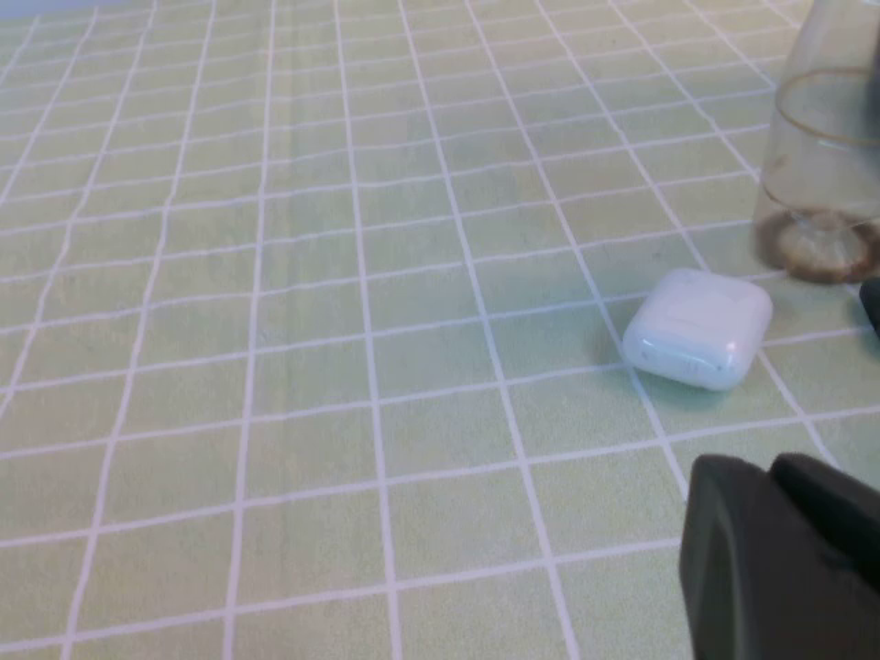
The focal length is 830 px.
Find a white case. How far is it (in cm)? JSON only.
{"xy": [697, 329], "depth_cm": 29.1}
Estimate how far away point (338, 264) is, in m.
0.377
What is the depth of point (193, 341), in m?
0.346
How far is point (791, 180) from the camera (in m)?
0.325
